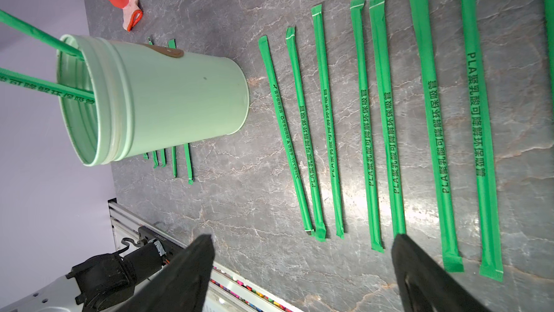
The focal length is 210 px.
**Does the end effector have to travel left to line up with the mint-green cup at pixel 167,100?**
yes

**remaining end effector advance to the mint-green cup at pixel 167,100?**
about 4.9 in

